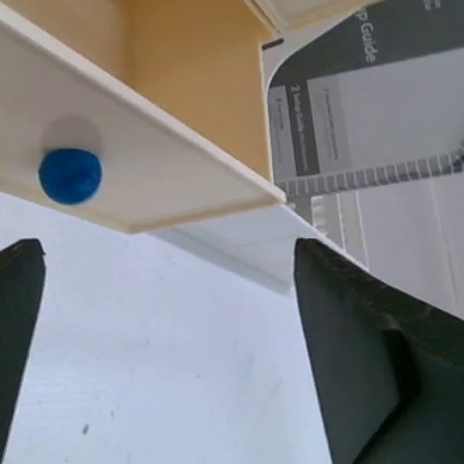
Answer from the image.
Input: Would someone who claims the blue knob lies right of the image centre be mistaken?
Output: Yes
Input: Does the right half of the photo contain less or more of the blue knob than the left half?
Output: Less
